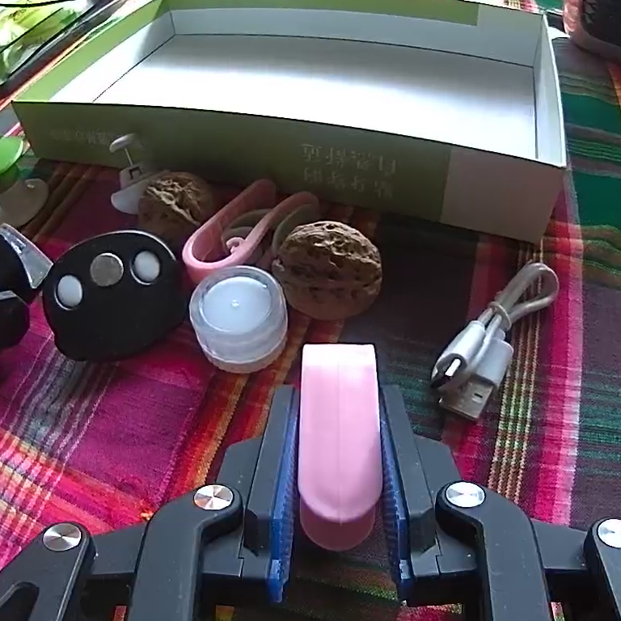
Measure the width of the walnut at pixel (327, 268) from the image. 31 millimetres
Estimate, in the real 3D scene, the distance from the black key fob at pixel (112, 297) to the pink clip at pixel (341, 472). 88 millimetres
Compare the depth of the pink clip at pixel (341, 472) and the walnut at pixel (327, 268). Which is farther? the walnut
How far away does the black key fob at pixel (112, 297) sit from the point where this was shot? 141 millimetres
